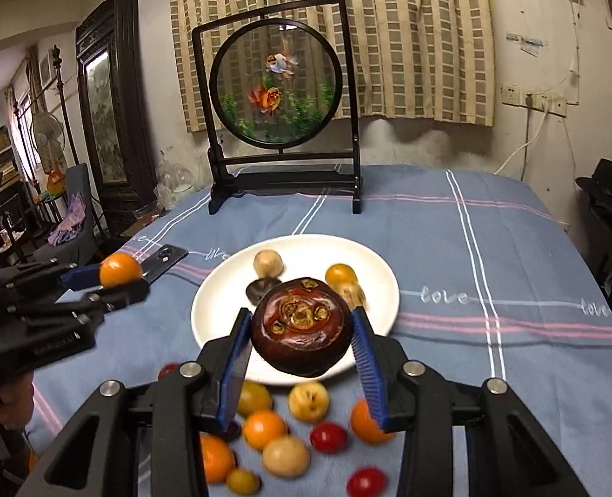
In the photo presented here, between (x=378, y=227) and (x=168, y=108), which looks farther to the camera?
(x=168, y=108)

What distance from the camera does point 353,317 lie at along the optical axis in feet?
0.363

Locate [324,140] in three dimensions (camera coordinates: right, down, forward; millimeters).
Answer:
(83, -473, 1187)

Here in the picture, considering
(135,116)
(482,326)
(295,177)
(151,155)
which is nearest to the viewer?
(482,326)

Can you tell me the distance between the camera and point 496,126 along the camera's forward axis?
91.0 cm

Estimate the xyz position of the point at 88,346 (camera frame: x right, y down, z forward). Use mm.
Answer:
(-116, 53, 114)

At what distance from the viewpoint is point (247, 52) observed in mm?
499

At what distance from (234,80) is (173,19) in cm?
103.0

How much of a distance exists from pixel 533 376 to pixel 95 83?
86.14 inches

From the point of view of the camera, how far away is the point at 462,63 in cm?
77.0

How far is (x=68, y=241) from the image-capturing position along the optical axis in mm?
1468

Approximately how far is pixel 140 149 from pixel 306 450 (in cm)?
173.6

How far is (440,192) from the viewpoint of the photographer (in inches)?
22.43

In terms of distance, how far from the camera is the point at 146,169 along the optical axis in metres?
1.481

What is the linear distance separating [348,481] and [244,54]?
70.7 cm

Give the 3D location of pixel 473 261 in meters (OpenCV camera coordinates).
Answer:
(0.252, 0.020, 0.377)

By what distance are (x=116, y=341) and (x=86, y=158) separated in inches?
78.53

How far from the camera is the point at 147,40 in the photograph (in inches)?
44.78

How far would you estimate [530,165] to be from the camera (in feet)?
3.003

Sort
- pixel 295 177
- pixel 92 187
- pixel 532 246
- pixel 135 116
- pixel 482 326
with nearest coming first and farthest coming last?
pixel 482 326
pixel 532 246
pixel 295 177
pixel 135 116
pixel 92 187

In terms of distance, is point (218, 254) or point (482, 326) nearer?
point (482, 326)

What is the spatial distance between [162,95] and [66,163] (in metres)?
1.242

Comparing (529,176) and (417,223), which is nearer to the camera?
(417,223)
